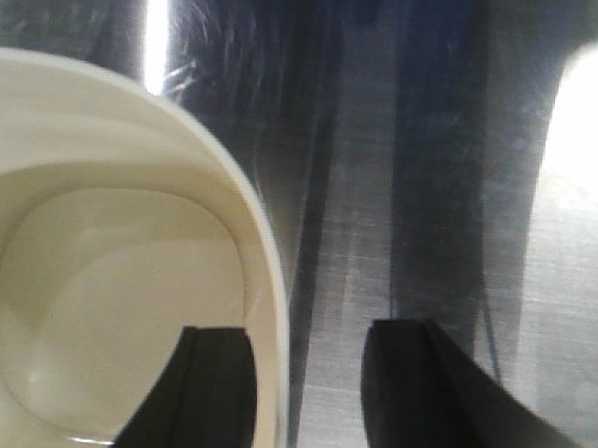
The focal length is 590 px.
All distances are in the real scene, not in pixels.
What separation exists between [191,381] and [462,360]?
0.139 feet

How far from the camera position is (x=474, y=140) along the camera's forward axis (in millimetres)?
234

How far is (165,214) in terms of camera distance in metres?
0.21

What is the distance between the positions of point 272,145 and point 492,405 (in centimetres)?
17.3

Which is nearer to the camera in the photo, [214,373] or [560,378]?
[214,373]

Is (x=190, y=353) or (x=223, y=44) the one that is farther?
(x=223, y=44)

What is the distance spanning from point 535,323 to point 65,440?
0.18 metres

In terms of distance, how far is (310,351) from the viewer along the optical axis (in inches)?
8.96

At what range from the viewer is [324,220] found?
0.24m

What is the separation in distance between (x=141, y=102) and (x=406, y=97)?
119 millimetres

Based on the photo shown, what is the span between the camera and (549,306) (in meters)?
0.24

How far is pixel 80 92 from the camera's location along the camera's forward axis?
0.14m

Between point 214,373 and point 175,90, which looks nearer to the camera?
point 214,373

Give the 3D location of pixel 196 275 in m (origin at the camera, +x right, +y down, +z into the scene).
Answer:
(-0.037, 0.018, 0.214)

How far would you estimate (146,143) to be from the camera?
0.571 ft

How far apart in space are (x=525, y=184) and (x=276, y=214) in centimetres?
10.1

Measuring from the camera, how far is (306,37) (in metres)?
0.25

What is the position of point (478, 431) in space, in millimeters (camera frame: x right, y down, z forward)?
(22, 26, 75)

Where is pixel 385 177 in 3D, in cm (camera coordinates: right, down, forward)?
(3.5, -1.9, 24.0)

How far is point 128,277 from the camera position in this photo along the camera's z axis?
0.22m
